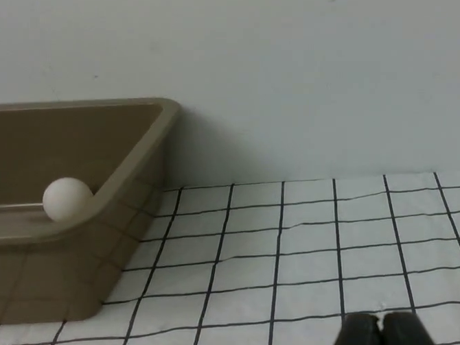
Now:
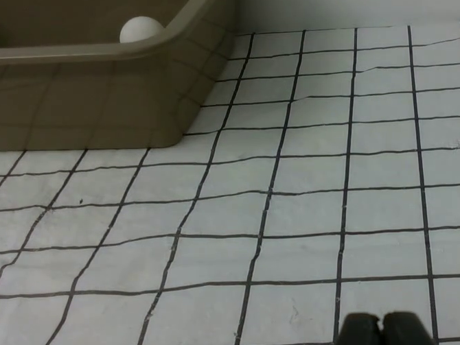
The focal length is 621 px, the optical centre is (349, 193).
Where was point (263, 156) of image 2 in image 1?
[185, 326]
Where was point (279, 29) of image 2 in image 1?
[208, 183]
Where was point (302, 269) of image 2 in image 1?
out of view
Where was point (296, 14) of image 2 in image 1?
[224, 169]
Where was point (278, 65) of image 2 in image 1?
[205, 222]
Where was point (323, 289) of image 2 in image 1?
out of view
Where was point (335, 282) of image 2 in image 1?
out of view
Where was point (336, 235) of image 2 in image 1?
out of view
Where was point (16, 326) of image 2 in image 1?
out of view
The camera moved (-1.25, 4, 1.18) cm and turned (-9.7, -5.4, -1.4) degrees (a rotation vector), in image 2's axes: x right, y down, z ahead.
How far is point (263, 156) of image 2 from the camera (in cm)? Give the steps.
Match in image 1: (185, 326)
Lens distortion: small
Corrected for the turn = (185, 326) rotated by (9.7, 5.4, 1.4) degrees = (247, 214)
Shift in y = 214 - 156 = 58 px
Pixels from centre = 214 - 193 = 21 px
Depth = (focal length * move down - pixels from centre * move ahead) / shift = (621 * 4 - 21 * 1.18) / 58 = (2484 - 24.78) / 58 = 2459.22 / 58 = 42.4 cm
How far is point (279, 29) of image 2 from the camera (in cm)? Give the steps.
Match in image 1: (208, 183)
Lens distortion: small
Corrected for the turn = (208, 183) rotated by (9.7, 5.4, 1.4) degrees = (268, 75)
Shift in y = 75 - 29 = 46 px
Pixels from centre = 75 - 193 = -118 px
Depth = (focal length * move down - pixels from centre * move ahead) / shift = (621 * 4 - (-118) * 1.18) / 46 = (2484 - (-139.24)) / 46 = 2623.24 / 46 = 57.0 cm
